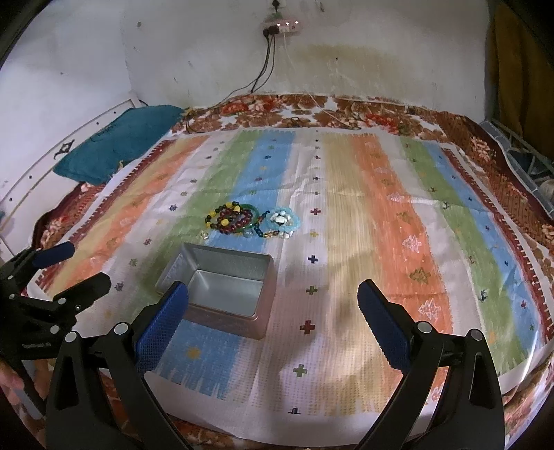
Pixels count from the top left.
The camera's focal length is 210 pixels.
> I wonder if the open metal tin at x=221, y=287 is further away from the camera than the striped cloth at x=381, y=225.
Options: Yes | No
No
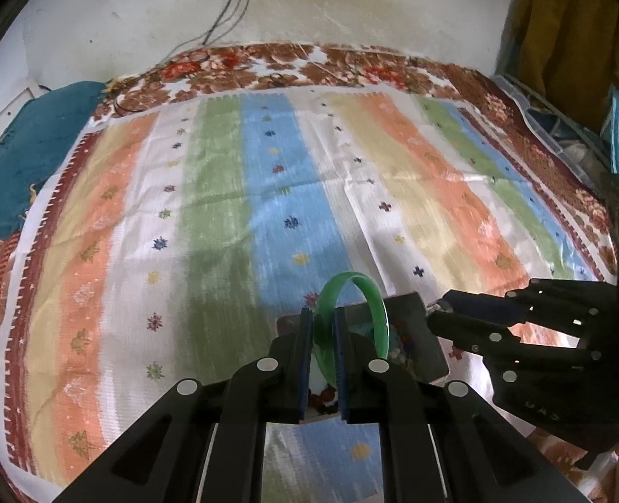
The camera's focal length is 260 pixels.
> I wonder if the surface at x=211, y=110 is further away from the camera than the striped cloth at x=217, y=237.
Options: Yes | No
Yes
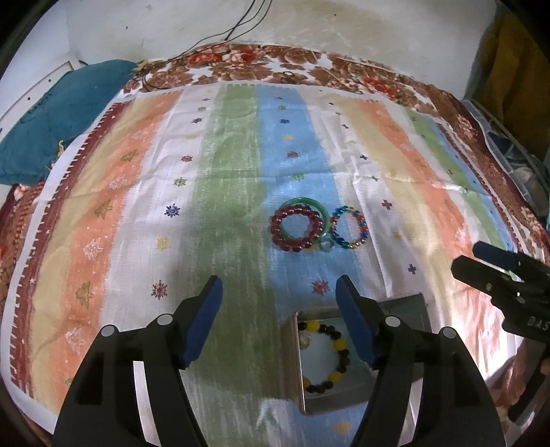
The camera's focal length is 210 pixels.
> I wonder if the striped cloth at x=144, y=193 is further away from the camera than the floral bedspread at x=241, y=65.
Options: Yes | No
No
